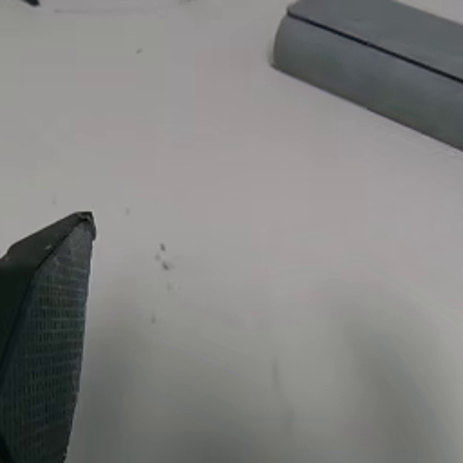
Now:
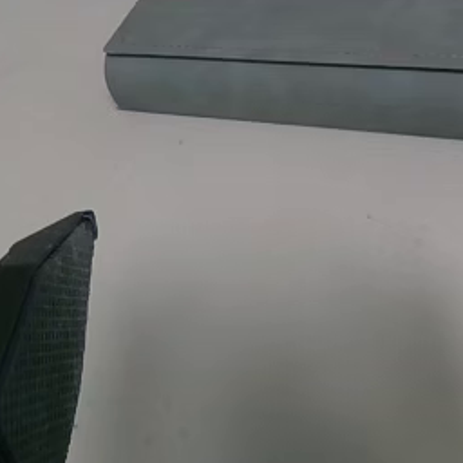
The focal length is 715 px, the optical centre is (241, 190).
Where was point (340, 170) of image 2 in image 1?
[462, 184]
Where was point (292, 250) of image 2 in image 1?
[402, 226]
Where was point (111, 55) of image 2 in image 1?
[291, 15]
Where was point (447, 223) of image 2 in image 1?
out of view
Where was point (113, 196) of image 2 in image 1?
[251, 129]
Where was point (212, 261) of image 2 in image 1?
[328, 209]
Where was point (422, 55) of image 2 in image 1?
out of view
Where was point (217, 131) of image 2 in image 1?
[359, 115]
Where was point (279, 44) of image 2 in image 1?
[445, 60]
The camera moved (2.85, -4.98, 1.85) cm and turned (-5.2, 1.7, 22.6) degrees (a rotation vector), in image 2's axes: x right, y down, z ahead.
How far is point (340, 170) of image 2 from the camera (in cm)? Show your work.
Same point in image 1: (462, 184)
Lens distortion: small
With the camera's turn undone = (462, 184) rotated by (5.2, -1.7, -22.6) degrees = (410, 40)
Parallax in y = 40 - 170 = -130 px
Pixels from centre = 40 - 190 = -150 px
Depth = (focal length * move down - pixels from centre * move ahead) / parallax = (715 * (-4.98) - (-150) * 1.85) / (-130) = (-3560.7 - (-277.5)) / (-130) = -3283.2 / (-130) = 25.3 cm
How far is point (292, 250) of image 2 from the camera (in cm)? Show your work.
Same point in image 1: (402, 226)
Lens distortion: small
With the camera's turn undone = (402, 226) rotated by (5.2, -1.7, -22.6) degrees = (370, 102)
Parallax in y = 102 - 250 = -148 px
Pixels from centre = 102 - 190 = -88 px
Depth = (focal length * move down - pixels from centre * move ahead) / parallax = (715 * (-4.98) - (-88) * 1.85) / (-148) = (-3560.7 - (-162.8)) / (-148) = -3397.9 / (-148) = 23.0 cm
